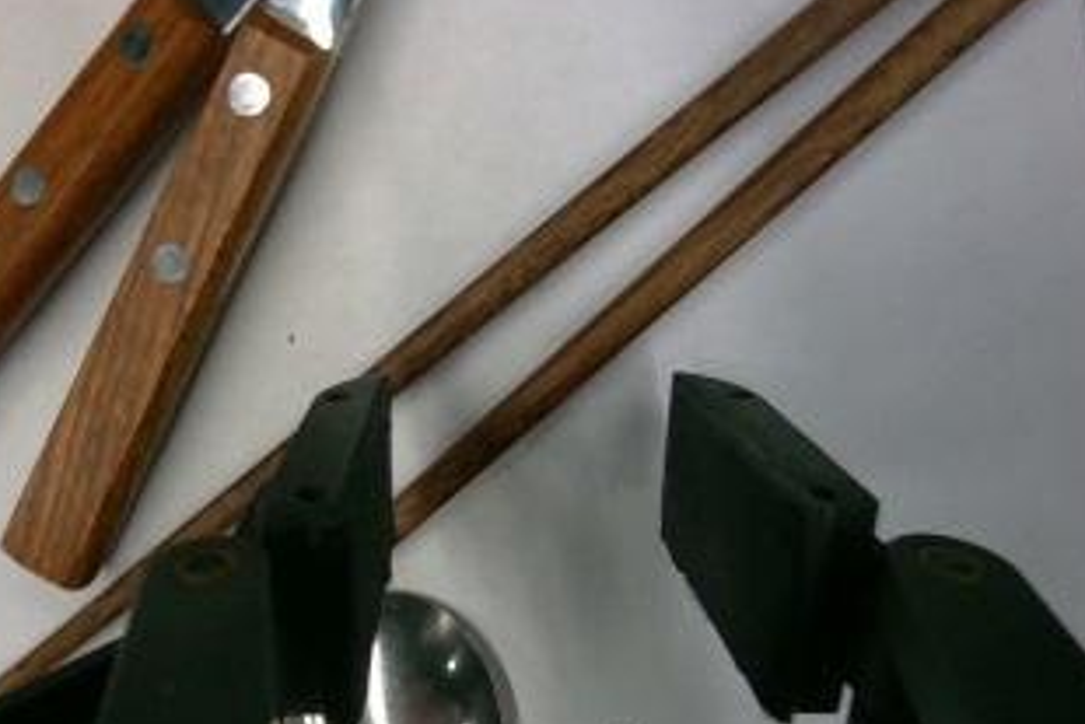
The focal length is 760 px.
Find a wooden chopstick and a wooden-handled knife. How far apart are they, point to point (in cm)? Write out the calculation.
Wooden chopstick: pixel (817, 33), depth ~ 10.1 cm
Wooden-handled knife: pixel (225, 187), depth ~ 10.7 cm
Offset across the image ~ 8.3 cm
Depth offset = 10.7 - 10.1 = 0.6 cm
Straight-line distance = sqrt(offset across the image**2 + depth offset**2) = sqrt(8.3**2 + 0.6**2) = 8.3 cm
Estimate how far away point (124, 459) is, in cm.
12.0
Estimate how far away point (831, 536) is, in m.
0.065
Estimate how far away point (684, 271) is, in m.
0.110
